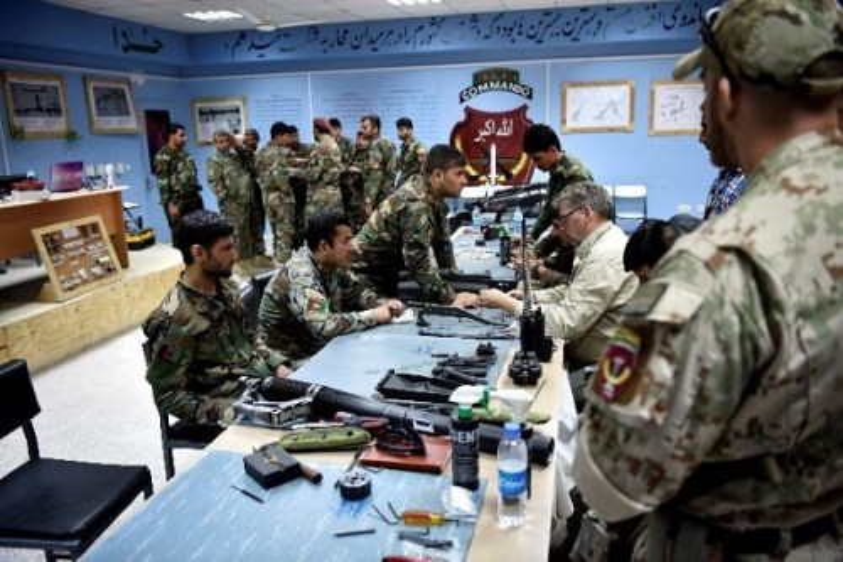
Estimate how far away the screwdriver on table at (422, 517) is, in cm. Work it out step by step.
Opposite edges: (400, 517), (445, 518)
Physical span ≈ 9.6 cm
Span in the image = sqrt((445 - 400)^2 + (518 - 517)^2) = 45 px
Focal length ≈ 650 px
Distance from the camera = focal length * physical span / span in the image = 650 * 9.6 / 45 = 138.7 cm
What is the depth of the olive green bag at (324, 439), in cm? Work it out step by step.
Opposite edges: (276, 442), (371, 438)
Physical span ≈ 24.5 cm
Span in the image = sqrt((371 - 276)^2 + (442 - 438)^2) = 95 px
Distance from the camera = focal length * physical span / span in the image = 650 * 24.5 / 95 = 167.6 cm
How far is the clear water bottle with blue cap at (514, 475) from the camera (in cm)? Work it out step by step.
Opposite edges: (513, 421), (512, 527)
Physical span ≈ 22.2 cm
Span in the image = sqrt((513 - 512)^2 + (527 - 421)^2) = 106 px
Distance from the camera = focal length * physical span / span in the image = 650 * 22.2 / 106 = 136.1 cm
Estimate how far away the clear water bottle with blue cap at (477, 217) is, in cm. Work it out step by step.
Opposite edges: (476, 206), (476, 231)
Physical span ≈ 22.7 cm
Span in the image = 231 - 206 = 25 px
Distance from the camera = focal length * physical span / span in the image = 650 * 22.7 / 25 = 590.2 cm
